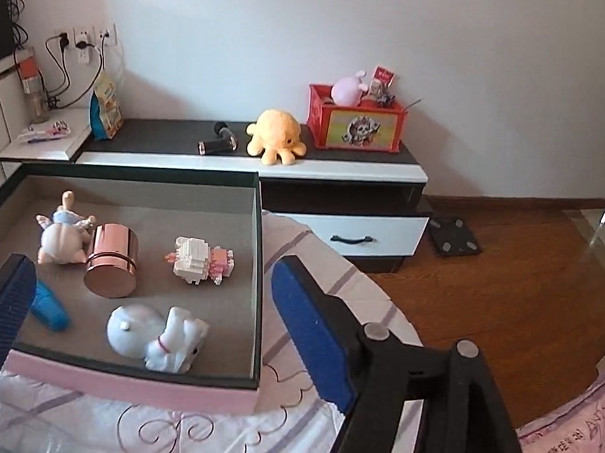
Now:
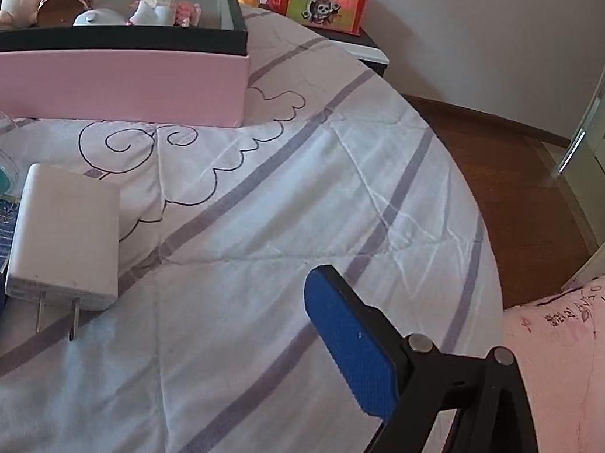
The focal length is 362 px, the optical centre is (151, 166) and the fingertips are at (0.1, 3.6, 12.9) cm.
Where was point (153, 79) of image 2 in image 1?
[178, 395]
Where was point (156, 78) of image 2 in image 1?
[181, 395]
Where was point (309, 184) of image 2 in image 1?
out of view
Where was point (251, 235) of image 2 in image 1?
out of view
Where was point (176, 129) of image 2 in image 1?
[197, 421]
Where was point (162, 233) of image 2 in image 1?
out of view
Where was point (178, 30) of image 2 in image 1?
[198, 373]
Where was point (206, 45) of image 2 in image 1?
[222, 383]
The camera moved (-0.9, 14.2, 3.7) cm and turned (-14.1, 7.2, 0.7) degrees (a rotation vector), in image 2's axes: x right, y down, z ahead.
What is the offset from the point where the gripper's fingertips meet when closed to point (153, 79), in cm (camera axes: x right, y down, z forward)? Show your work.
In image 1: (178, 395)
Lens distortion: too large to triangulate
Depth ≈ 18.9 cm
Right of the camera ≈ 0.1 cm
Down from the camera ≈ -4.7 cm
From the fingertips = (right, down, depth) - fingertips = (0.1, -4.7, 18.9) - (0.1, 3.6, 12.9) = (0.0, -8.3, 6.0) cm
Between the fingers? no
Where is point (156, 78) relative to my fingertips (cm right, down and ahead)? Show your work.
In image 1: (181, 395)
Lens distortion: too large to triangulate
Depth ≈ 18.9 cm
Right of the camera = (x - centre x) * depth / focal length = (156 - 151) * 18.9 / 362 = 0.3 cm
Down from the camera = (y - centre y) * depth / focal length = (78 - 166) * 18.9 / 362 = -4.6 cm
From the fingertips = (right, down, depth) - fingertips = (0.3, -4.6, 18.9) - (0.1, 3.6, 12.9) = (0.2, -8.2, 6.0) cm
Between the fingers? no
